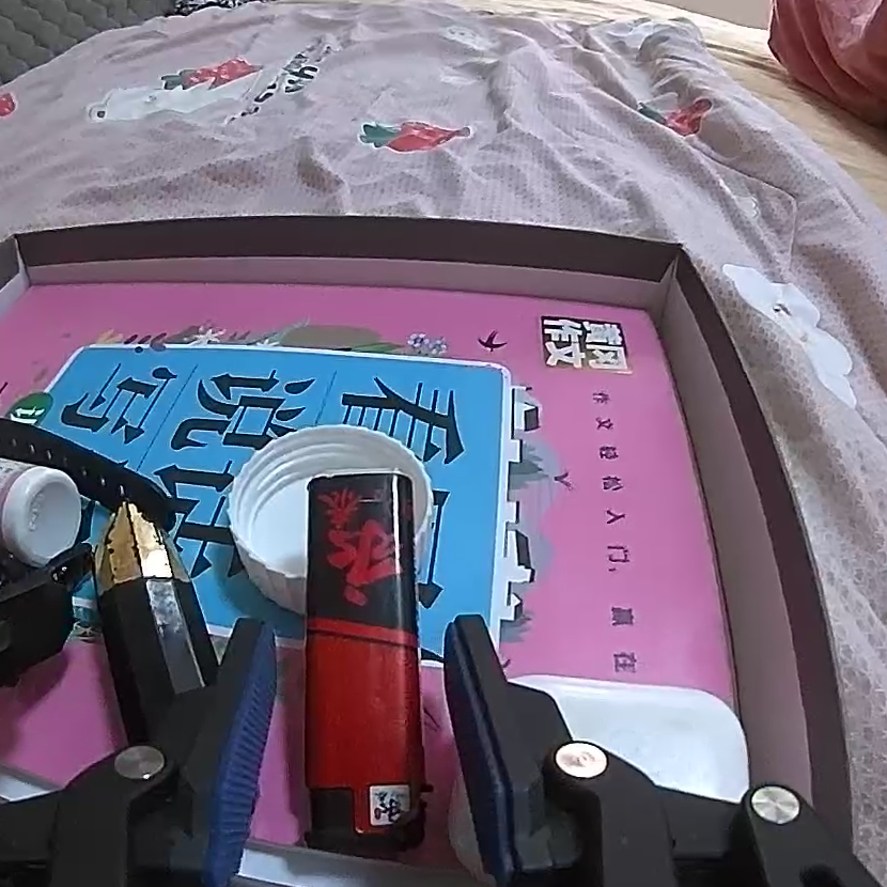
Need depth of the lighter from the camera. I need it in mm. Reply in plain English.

The lighter appears at a camera distance of 123 millimeters.

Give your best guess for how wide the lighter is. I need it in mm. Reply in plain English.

Measured across, the lighter comes to 23 millimeters.

